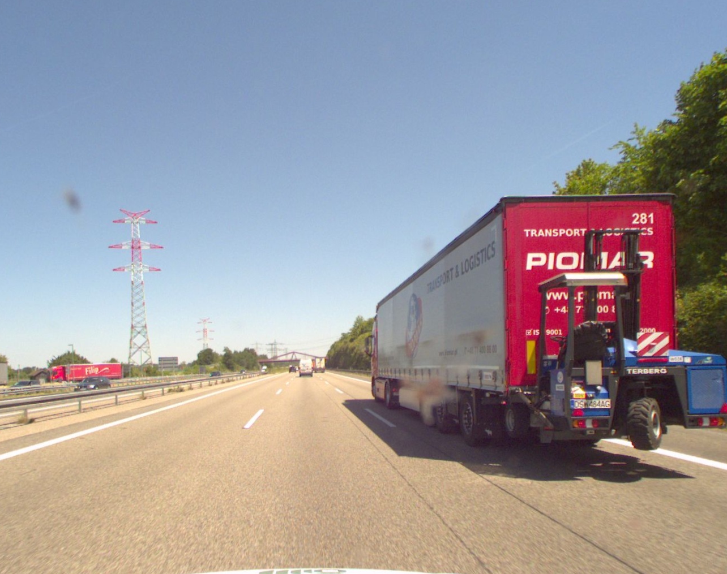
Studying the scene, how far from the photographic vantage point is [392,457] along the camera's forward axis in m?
8.98

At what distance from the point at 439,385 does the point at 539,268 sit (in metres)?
5.43

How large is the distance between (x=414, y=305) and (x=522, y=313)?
24.5ft

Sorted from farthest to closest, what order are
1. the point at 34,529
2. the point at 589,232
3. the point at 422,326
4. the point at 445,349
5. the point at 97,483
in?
1. the point at 422,326
2. the point at 445,349
3. the point at 589,232
4. the point at 97,483
5. the point at 34,529

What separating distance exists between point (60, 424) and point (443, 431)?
1041cm

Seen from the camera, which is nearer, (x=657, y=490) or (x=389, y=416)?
(x=657, y=490)

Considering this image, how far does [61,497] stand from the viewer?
19.3 feet

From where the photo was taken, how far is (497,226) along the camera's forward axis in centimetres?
912

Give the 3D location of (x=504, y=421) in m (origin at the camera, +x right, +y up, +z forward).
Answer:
(2.22, -2.16, 8.96)

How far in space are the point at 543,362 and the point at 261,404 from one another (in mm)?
16766

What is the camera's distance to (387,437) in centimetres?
1165

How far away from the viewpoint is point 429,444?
1054 cm

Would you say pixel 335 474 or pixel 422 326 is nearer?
pixel 335 474

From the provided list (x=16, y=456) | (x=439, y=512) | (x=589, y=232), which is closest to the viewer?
(x=439, y=512)

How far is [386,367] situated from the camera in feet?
64.1

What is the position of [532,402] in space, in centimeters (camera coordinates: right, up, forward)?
(264, -187, 903)

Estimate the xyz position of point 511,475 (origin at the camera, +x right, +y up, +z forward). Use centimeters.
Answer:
(199, -258, 757)

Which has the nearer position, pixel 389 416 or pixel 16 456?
pixel 16 456

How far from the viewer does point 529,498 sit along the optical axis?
247 inches

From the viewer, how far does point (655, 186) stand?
800 centimetres

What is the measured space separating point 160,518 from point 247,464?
120 inches

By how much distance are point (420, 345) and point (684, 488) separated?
7795 mm

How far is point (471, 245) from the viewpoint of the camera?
34.1ft
